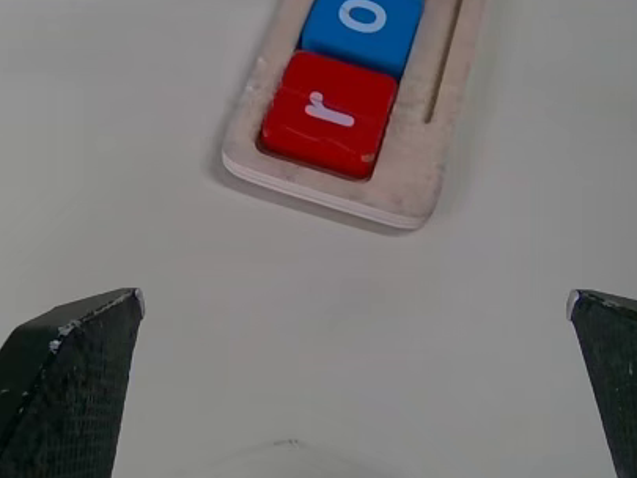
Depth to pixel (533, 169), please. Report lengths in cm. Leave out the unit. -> 17.7
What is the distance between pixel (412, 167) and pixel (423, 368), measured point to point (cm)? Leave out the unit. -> 5.3
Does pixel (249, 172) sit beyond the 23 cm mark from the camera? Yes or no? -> no
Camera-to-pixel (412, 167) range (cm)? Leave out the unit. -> 16.7
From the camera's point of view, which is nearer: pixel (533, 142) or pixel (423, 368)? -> pixel (423, 368)
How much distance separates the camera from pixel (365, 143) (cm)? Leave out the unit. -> 16.3
